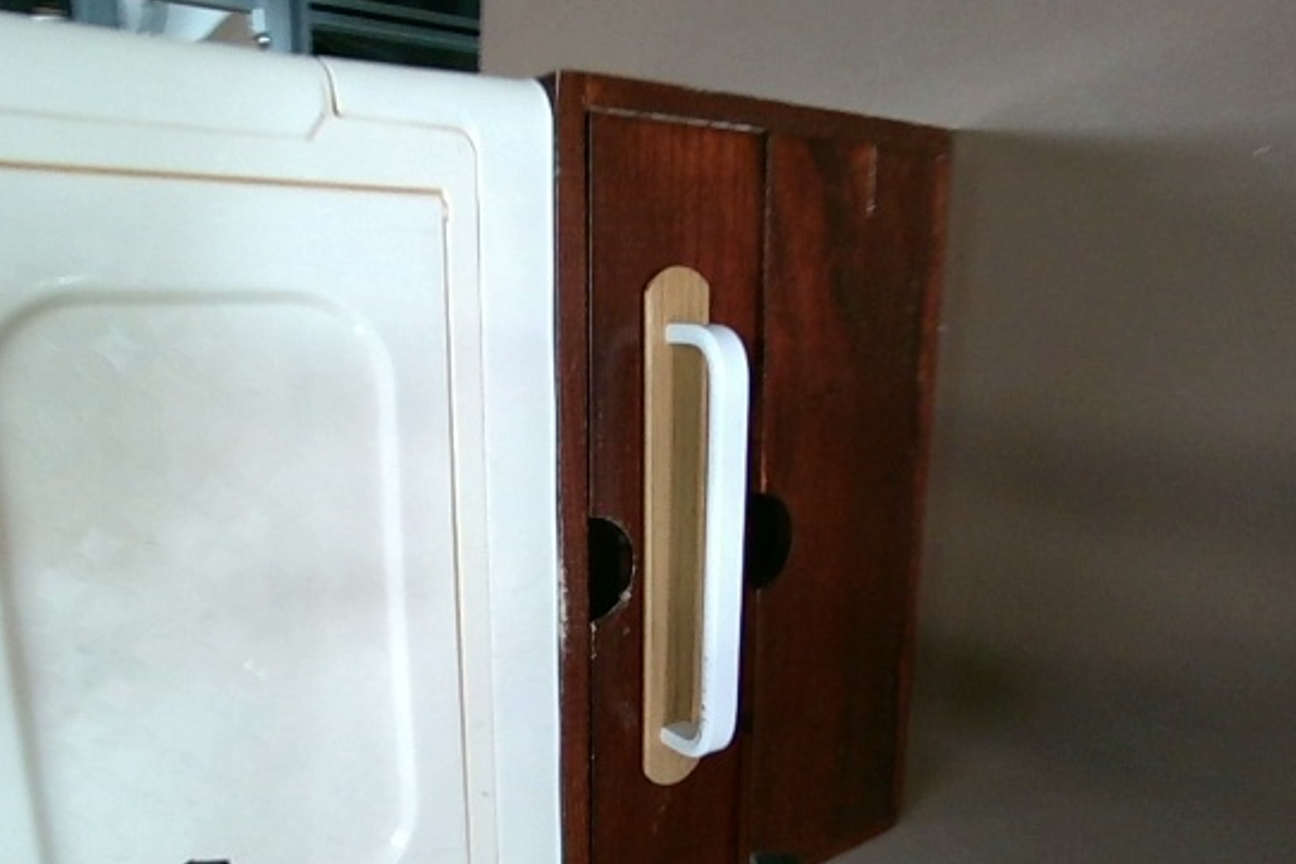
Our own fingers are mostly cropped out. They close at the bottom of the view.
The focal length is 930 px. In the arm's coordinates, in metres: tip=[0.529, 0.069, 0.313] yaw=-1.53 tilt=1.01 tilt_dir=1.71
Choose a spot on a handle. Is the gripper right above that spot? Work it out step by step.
Handle: pixel (710, 545)
Where the gripper would land: (1249, 560)
Gap right in the picture ≈ -0.115 m
Gap up in the picture ≈ 0.004 m
Picture right, in the arm's axes = (cos(yaw), sin(yaw)) = (cos(-1.53), sin(-1.53)) = (0.041, -0.999)
Picture up, in the arm's axes = (-sin(yaw), cos(yaw)) = (0.999, 0.041)
Move = gap right × picture right + gap up × picture up = -0.115 × (0.041, -0.999) + 0.004 × (0.999, 0.041) = (-0.001, 0.115) m
Target = tip + move = (0.529, 0.069) + (-0.001, 0.115) = (0.528, 0.184) m
Distance to move = √((-0.001)² + 0.115²) = 0.115 m
Lined up (within 0.02 m)? 0.115 ≥ 0.02, so no
